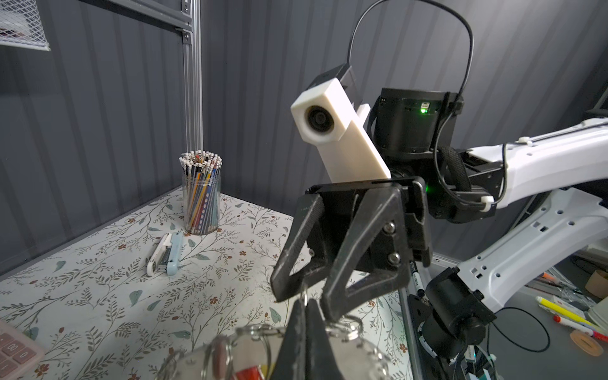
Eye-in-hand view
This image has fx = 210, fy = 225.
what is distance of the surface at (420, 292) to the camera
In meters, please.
around 0.510 m
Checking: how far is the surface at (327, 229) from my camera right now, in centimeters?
around 18.4 cm
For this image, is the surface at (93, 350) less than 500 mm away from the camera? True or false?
true
